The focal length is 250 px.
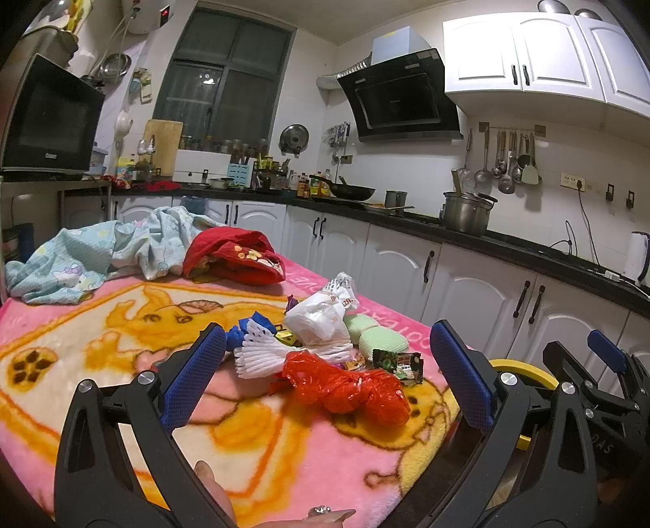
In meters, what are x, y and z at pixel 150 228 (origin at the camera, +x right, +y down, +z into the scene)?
(-0.409, -0.070, 0.484)

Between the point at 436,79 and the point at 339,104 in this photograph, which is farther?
the point at 339,104

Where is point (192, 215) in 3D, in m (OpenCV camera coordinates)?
(-0.335, -0.109, 0.567)

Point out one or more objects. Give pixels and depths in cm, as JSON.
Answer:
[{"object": "crumpled red plastic bag", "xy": [349, 385], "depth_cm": 22.3}, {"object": "pink cartoon blanket", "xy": [121, 332], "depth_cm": 25.4}, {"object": "knotted white plastic bag", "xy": [320, 317], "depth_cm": 28.6}]

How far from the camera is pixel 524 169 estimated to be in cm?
90.0

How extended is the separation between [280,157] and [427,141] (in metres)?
1.353

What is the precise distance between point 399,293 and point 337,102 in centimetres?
209.2

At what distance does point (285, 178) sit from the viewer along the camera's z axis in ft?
7.143

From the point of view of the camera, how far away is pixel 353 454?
0.176m

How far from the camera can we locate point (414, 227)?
0.957 meters

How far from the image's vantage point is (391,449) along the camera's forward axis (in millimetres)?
183

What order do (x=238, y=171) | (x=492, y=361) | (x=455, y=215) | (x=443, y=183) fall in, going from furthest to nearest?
(x=238, y=171) > (x=443, y=183) > (x=455, y=215) > (x=492, y=361)

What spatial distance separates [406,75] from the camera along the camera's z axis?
118.7cm

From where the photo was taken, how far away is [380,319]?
478 millimetres

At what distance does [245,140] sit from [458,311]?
214.0cm

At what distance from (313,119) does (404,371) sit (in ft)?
8.312

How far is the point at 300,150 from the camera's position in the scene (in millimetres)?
2282

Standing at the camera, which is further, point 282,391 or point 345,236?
point 345,236
